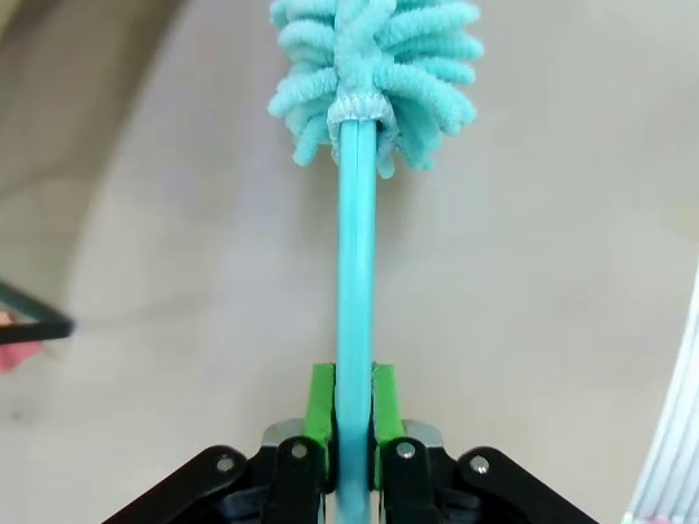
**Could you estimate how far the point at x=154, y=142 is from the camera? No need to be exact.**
28 cm

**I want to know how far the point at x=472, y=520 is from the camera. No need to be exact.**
9 cm

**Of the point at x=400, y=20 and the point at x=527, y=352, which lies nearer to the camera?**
the point at x=400, y=20

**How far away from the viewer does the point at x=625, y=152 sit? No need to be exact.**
28 cm

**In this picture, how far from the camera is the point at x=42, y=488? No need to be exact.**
26 cm

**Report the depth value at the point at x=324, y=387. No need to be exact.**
13 cm

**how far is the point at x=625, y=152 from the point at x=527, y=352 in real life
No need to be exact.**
16 cm

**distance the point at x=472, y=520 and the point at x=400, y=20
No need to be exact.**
13 cm

